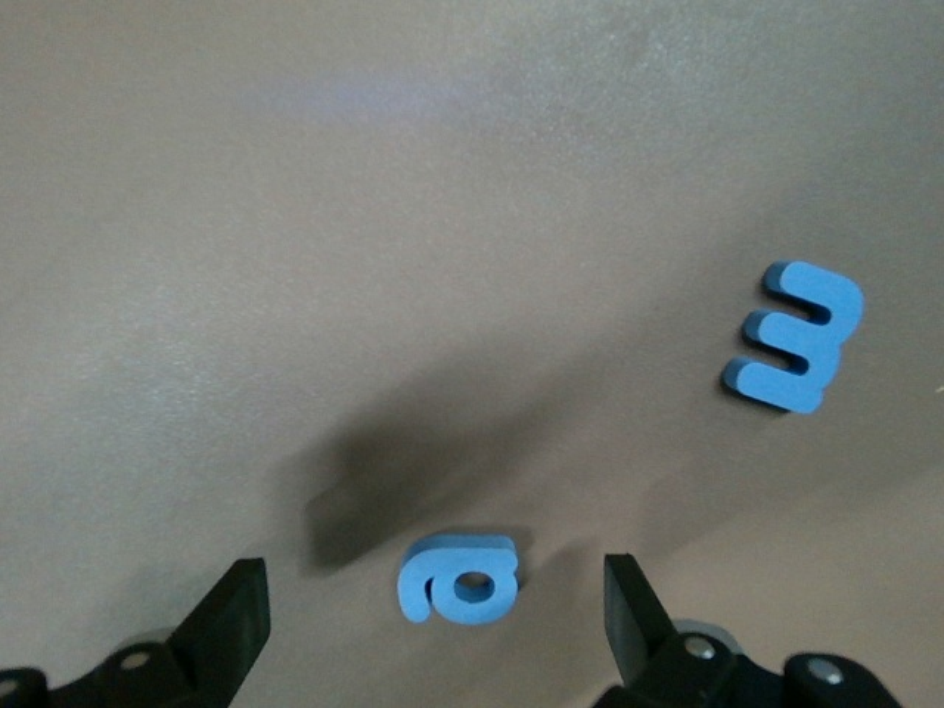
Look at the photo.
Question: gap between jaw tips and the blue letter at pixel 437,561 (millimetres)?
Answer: 11mm

